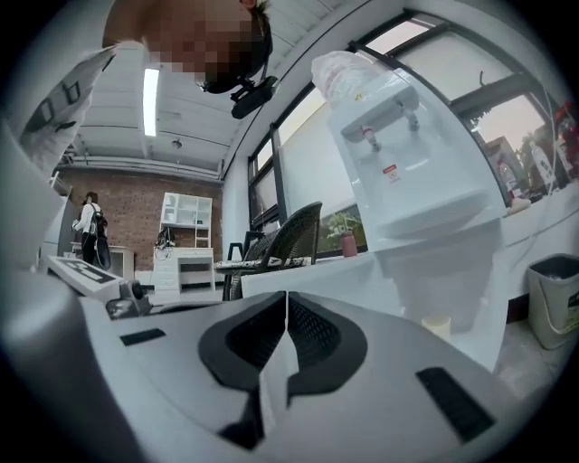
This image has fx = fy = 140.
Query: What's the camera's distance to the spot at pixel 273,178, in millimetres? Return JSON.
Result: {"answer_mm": 2009}
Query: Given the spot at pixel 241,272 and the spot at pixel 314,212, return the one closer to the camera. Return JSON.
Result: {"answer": "spot at pixel 241,272"}
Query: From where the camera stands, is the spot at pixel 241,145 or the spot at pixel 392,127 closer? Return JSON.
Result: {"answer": "spot at pixel 392,127"}
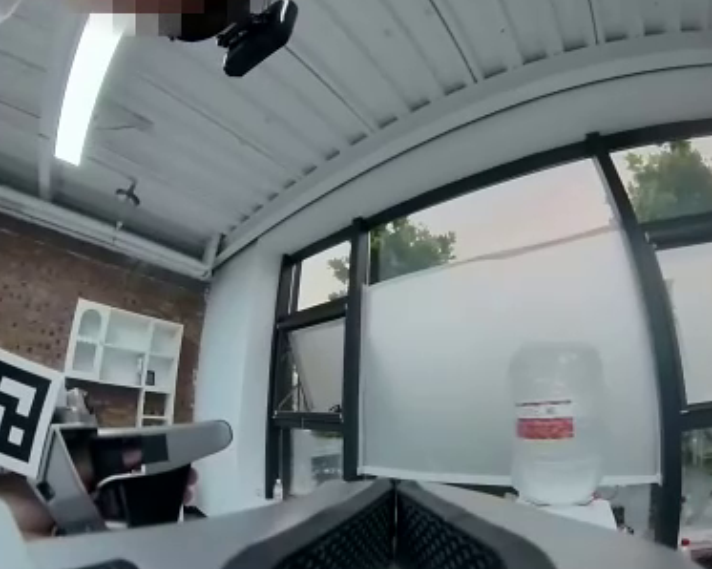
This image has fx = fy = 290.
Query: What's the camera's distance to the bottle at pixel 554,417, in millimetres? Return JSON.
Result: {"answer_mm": 557}
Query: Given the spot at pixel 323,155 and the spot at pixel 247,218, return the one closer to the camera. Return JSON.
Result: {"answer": "spot at pixel 323,155"}
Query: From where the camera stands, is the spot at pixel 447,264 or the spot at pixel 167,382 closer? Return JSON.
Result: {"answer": "spot at pixel 447,264"}
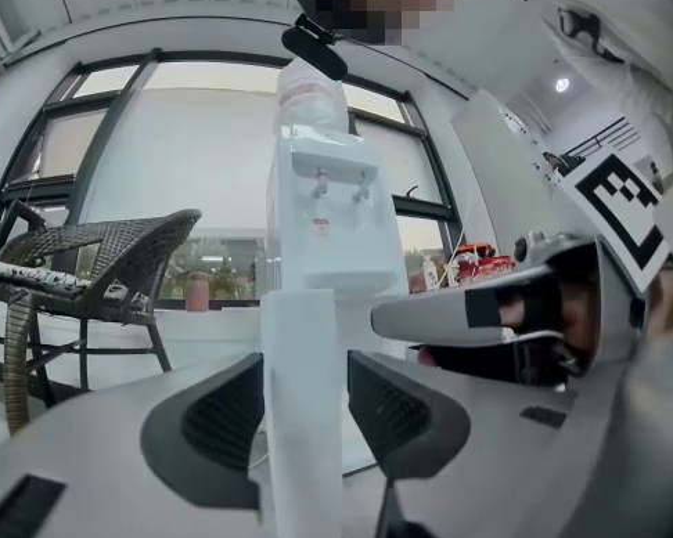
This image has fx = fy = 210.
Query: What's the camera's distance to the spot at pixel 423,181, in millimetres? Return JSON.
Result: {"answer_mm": 1620}
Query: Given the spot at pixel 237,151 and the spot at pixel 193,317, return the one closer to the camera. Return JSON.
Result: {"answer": "spot at pixel 193,317"}
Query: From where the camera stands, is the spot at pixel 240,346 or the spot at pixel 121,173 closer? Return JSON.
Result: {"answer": "spot at pixel 240,346"}
